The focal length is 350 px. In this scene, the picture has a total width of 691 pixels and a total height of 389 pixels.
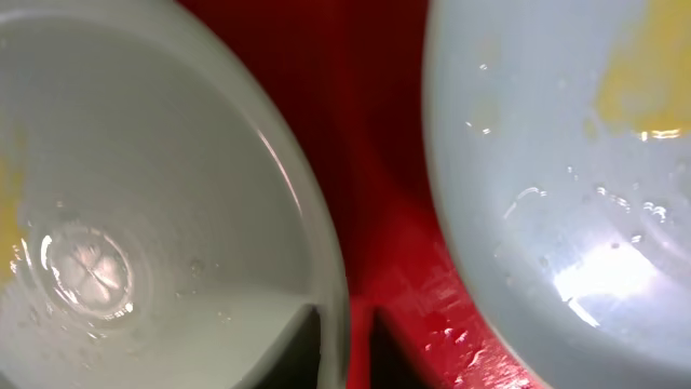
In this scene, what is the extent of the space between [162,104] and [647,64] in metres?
0.119

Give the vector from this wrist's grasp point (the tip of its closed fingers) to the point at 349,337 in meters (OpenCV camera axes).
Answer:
(0.002, 0.011, 0.016)

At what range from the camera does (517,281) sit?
9.1cm

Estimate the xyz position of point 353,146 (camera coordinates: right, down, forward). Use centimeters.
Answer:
(0.3, -1.3, 9.8)

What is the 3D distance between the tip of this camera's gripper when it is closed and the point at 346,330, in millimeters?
17

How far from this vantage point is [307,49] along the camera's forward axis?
0.095 m

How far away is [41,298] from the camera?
0.417 ft

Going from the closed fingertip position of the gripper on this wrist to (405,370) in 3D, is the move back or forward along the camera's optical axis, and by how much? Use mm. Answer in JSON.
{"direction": "back", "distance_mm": 33}

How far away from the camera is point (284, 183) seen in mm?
100

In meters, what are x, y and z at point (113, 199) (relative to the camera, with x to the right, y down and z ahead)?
(-0.073, 0.002, 0.112)

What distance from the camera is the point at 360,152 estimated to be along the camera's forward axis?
0.323 ft

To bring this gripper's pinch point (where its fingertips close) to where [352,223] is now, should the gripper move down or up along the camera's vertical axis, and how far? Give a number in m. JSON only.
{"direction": "up", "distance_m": 0.026}

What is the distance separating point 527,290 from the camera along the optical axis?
0.091 meters

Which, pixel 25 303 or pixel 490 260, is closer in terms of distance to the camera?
pixel 490 260

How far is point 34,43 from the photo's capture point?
10.1cm

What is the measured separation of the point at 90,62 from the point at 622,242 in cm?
15.1

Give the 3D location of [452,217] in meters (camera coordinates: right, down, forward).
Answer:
(0.028, 0.006, 0.089)

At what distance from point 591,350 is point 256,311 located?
0.096m

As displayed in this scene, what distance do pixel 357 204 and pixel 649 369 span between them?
89 mm

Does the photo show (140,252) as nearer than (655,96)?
No

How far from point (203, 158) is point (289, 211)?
0.097ft

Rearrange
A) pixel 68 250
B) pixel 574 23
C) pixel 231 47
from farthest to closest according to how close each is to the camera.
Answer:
pixel 68 250, pixel 231 47, pixel 574 23

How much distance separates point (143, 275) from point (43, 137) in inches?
2.11

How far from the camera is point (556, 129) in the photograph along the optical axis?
81mm

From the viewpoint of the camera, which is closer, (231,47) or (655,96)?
(655,96)

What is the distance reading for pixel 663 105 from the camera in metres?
0.076

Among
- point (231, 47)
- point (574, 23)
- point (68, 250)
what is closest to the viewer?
point (574, 23)
